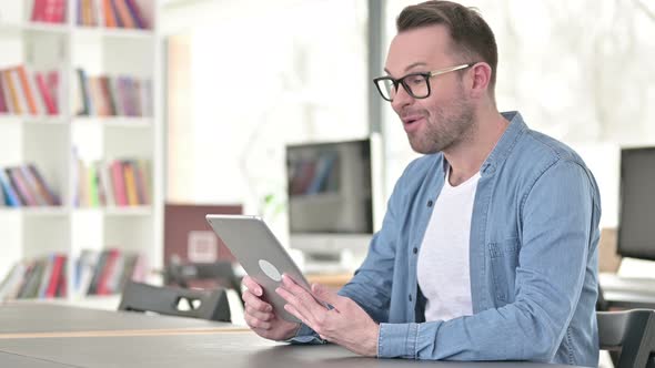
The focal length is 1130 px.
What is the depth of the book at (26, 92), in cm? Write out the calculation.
Edge pixels: (20, 65), (35, 114)
Real size ~ 24.5 cm
Size in the image = sqrt((35 - 20)**2 + (114 - 65)**2) = 51 px
Distance = focal length * real size / size in the image = 1130 * 24.5 / 51 = 542.8 cm
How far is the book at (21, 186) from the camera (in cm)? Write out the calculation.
Edge pixels: (10, 167), (32, 206)
Real size ~ 21.2 cm
Size in the image = sqrt((32 - 10)**2 + (206 - 167)**2) = 45 px
Distance = focal length * real size / size in the image = 1130 * 21.2 / 45 = 532.4 cm
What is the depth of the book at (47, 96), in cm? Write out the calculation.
Edge pixels: (38, 72), (54, 114)
Real size ~ 22.1 cm
Size in the image = sqrt((54 - 38)**2 + (114 - 72)**2) = 45 px
Distance = focal length * real size / size in the image = 1130 * 22.1 / 45 = 555.0 cm
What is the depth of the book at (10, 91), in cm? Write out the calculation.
Edge pixels: (5, 68), (16, 113)
Real size ~ 21.6 cm
Size in the image = sqrt((16 - 5)**2 + (113 - 68)**2) = 46 px
Distance = focal length * real size / size in the image = 1130 * 21.6 / 46 = 530.6 cm
